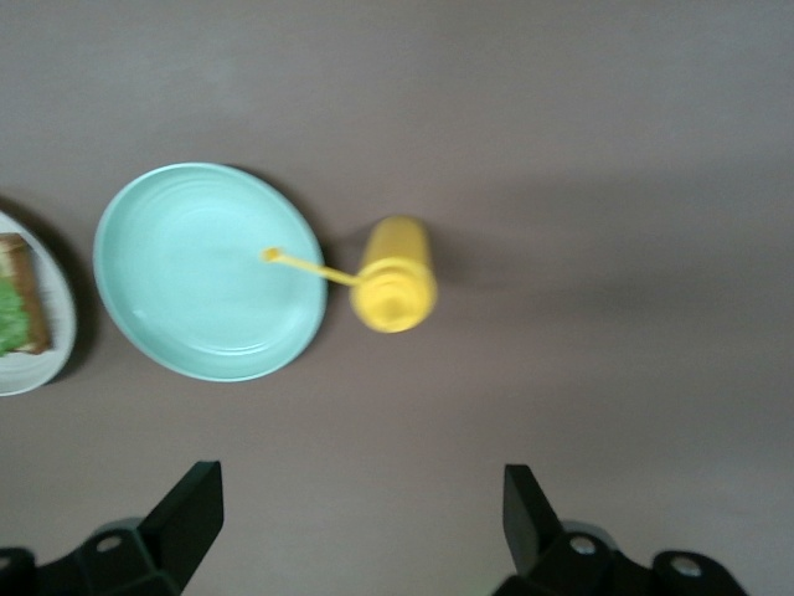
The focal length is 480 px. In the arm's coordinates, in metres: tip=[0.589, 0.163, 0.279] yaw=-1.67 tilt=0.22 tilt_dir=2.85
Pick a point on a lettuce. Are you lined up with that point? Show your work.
Lettuce: at (15, 322)
Going straight down, the gripper lands at: (388, 329)
Error right in the image ≈ -0.347 m
Error up in the image ≈ -0.047 m
Image right, in the arm's axes = (cos(yaw), sin(yaw)) = (cos(-1.67), sin(-1.67)) = (-0.099, -0.995)
Image up, in the arm's axes = (-sin(yaw), cos(yaw)) = (0.995, -0.099)
Move = error right × image right + error up × image up = -0.347 × (-0.099, -0.995) + (-0.047) × (0.995, -0.099) = (-0.012, 0.350) m
New position = tip + move = (0.589, 0.163) + (-0.012, 0.350) = (0.577, 0.513) m
Distance to move = √((-0.012)² + 0.350²) = 0.350 m
Lined up (within 0.02 m)? 0.350 ≥ 0.02, so no
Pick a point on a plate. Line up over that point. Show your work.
Plate: at (216, 313)
Going straight down, the gripper lands at: (388, 329)
Error right in the image ≈ -0.170 m
Error up in the image ≈ -0.046 m, ignoring height (the point only appears above the landing spot because of the viewpoint)
Image right, in the arm's axes = (cos(yaw), sin(yaw)) = (cos(-1.67), sin(-1.67)) = (-0.099, -0.995)
Image up, in the arm's axes = (-sin(yaw), cos(yaw)) = (0.995, -0.099)
Move = error right × image right + error up × image up = -0.170 × (-0.099, -0.995) + (-0.046) × (0.995, -0.099) = (-0.029, 0.174) m
New position = tip + move = (0.589, 0.163) + (-0.029, 0.174) = (0.560, 0.337) m
Distance to move = √((-0.029)² + 0.174²) = 0.176 m
Lined up to begin with (within 0.02 m)? 0.176 ≥ 0.02, so no
